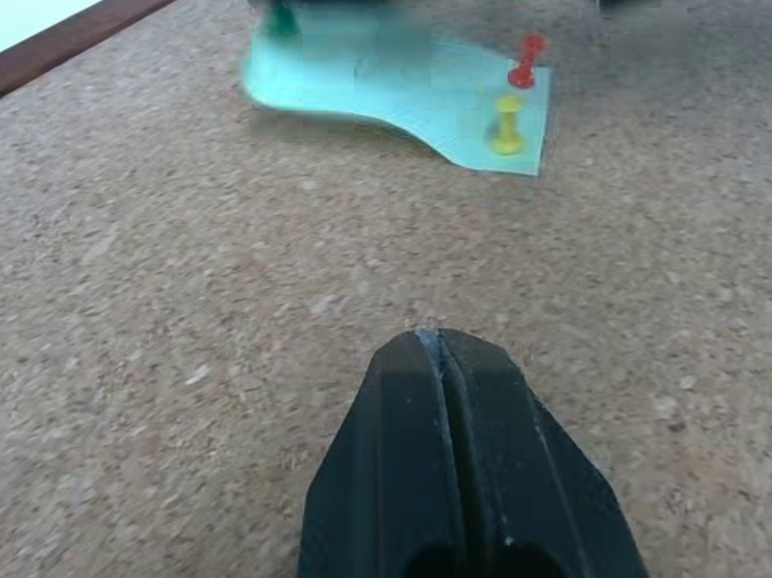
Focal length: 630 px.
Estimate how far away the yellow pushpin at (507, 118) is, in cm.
14.9
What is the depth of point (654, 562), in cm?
8.6
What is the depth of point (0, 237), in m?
0.132
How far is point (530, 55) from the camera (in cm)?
16.6
